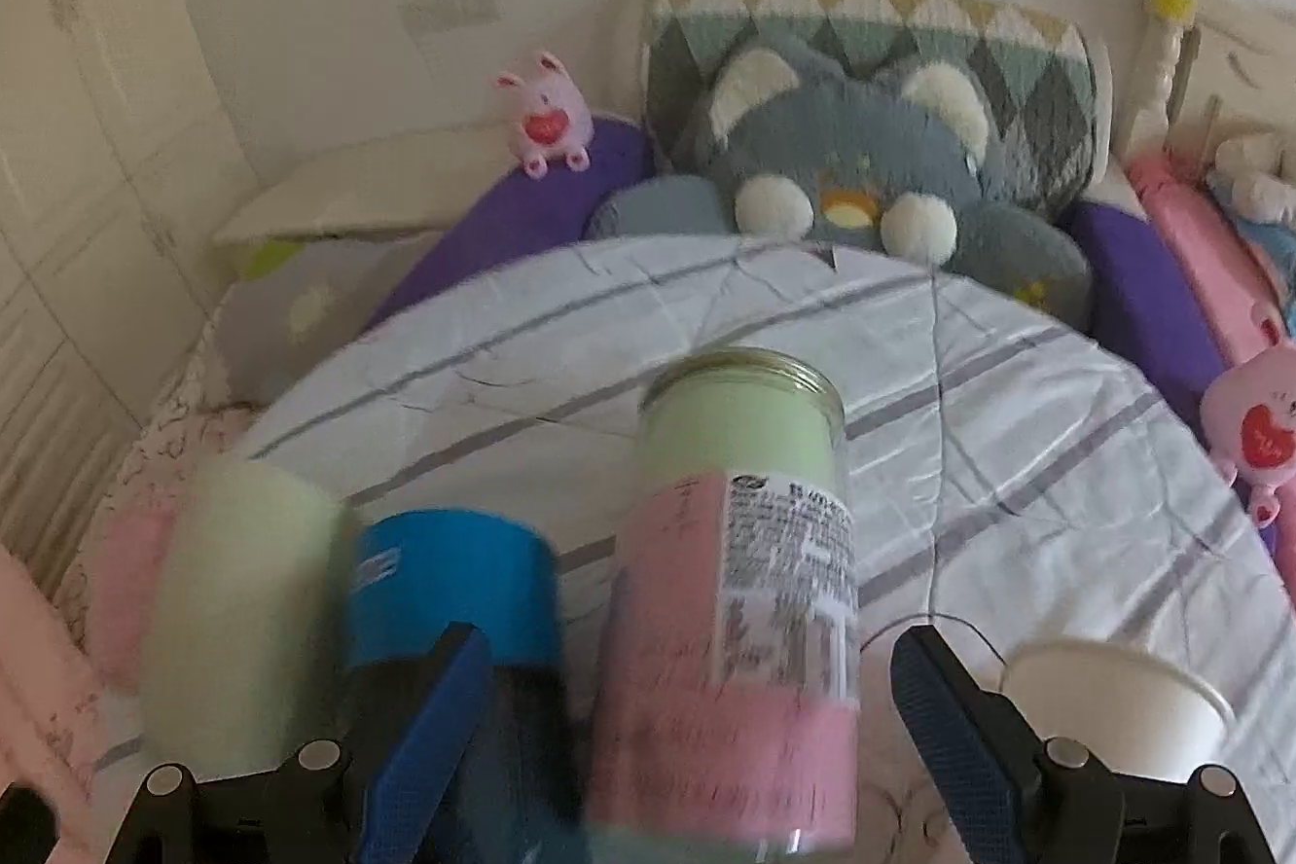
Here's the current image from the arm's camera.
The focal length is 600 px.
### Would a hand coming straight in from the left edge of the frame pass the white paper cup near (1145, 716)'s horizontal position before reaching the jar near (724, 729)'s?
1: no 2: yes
1: no

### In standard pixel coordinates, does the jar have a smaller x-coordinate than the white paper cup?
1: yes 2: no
1: yes

